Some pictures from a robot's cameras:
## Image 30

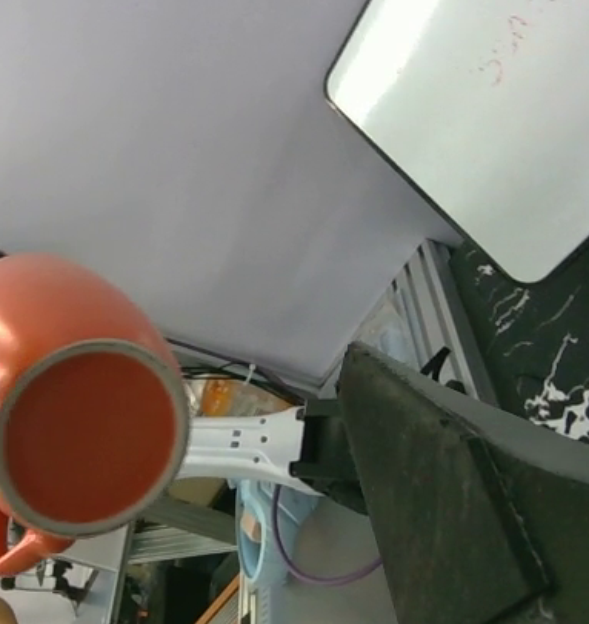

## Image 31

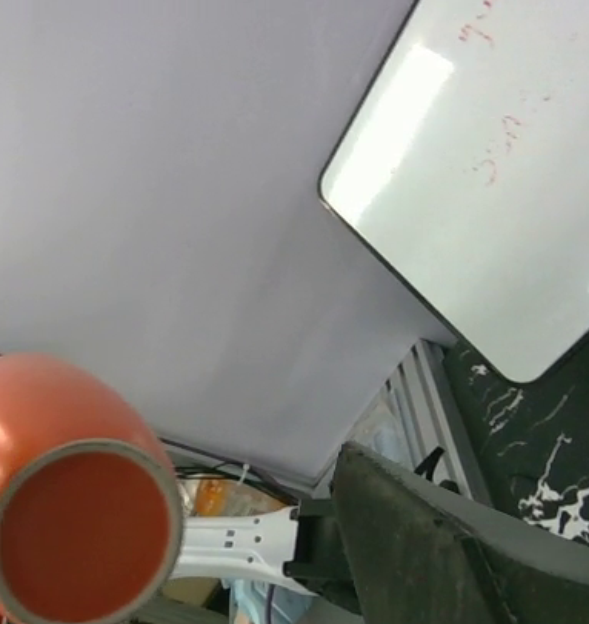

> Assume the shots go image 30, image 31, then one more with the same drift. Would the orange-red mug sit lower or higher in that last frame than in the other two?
Lower.
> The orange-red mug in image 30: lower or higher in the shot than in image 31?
Higher.
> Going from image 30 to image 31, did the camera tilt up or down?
Up.
